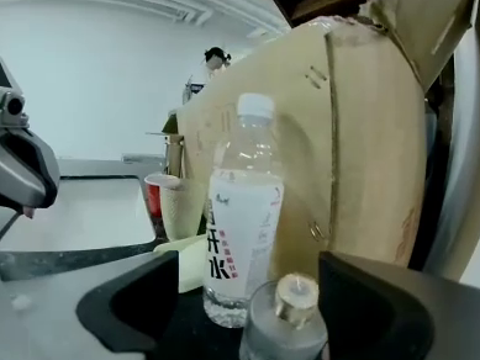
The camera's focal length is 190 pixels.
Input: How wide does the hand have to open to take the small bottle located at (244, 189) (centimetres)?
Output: About 5.6 cm
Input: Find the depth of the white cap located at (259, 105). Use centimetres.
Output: About 13.6 cm
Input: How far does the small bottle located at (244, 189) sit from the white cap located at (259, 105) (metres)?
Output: About 0.063 m
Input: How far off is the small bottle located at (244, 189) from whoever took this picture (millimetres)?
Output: About 129 mm
